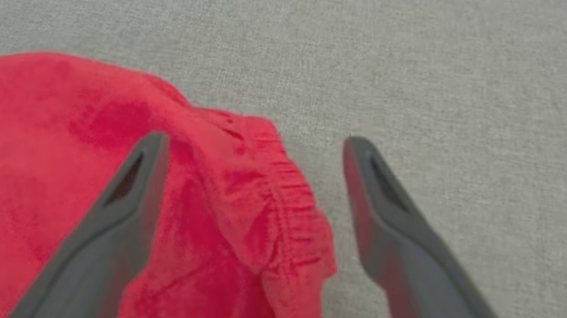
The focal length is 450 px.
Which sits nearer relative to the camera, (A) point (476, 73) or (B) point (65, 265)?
(B) point (65, 265)

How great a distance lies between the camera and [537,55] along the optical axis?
25.9 cm

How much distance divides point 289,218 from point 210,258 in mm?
37

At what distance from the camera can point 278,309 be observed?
0.139 metres

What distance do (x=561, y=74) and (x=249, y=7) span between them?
0.186 meters

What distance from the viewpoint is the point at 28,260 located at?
172mm

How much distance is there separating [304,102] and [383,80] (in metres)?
0.047

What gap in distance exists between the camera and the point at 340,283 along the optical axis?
0.206 m

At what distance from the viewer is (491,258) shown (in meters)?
0.212

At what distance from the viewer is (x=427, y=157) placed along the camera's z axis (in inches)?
9.06

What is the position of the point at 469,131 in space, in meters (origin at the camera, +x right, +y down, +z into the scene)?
(0.097, -0.015, 0.237)

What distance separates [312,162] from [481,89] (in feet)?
0.345

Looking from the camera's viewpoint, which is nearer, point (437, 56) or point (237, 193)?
point (237, 193)

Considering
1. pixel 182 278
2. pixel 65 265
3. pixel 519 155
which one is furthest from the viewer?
pixel 519 155

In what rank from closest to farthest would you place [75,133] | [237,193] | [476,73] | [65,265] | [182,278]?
[65,265], [237,193], [182,278], [75,133], [476,73]

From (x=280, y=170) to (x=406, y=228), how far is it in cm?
7.2

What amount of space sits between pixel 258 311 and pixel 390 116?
131 millimetres

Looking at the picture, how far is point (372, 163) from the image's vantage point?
0.096m

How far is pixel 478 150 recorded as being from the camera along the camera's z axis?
232 mm

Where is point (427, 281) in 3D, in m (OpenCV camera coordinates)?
(0.022, 0.019, 0.072)

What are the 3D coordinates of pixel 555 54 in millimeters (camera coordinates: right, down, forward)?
(158, -61, 259)

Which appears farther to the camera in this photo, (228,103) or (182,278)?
(228,103)

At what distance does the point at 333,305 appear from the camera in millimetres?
203
